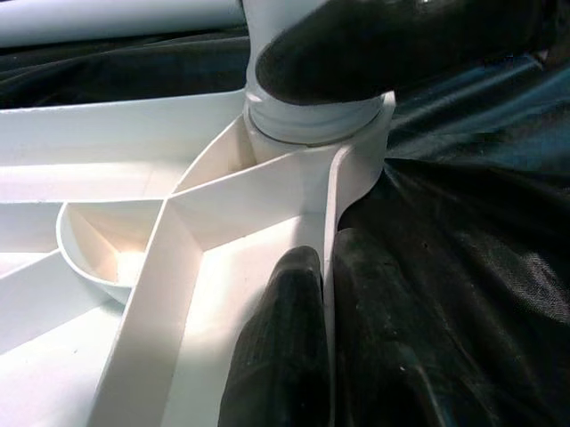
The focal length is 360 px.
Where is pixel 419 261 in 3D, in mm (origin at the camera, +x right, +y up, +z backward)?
(42, -16, -117)

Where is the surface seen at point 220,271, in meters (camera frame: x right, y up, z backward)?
(-0.025, -0.022, -0.134)

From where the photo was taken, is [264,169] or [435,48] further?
[264,169]

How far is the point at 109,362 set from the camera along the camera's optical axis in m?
0.085

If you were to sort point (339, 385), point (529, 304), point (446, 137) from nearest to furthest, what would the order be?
point (339, 385) → point (529, 304) → point (446, 137)

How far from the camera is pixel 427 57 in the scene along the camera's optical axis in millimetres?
76

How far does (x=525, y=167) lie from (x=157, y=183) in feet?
0.519

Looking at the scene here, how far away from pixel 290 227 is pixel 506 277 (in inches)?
2.84

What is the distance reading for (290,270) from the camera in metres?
0.076

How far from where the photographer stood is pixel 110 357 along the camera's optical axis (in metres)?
0.087

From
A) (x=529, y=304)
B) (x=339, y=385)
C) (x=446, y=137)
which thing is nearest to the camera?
(x=339, y=385)

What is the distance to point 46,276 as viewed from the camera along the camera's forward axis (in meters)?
0.121

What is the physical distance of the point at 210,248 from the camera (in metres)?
0.141

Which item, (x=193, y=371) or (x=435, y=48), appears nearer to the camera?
(x=435, y=48)

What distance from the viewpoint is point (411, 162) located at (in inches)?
5.36

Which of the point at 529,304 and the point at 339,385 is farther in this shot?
the point at 529,304

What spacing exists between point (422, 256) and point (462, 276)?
0.013 m

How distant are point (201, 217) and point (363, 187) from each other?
0.061 meters

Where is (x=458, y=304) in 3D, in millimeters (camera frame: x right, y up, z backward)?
(50, -27, -106)

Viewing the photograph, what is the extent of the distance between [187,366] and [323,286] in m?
0.060

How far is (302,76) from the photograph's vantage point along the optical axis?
0.089 meters

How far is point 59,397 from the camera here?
0.373 ft

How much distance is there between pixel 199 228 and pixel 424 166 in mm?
87
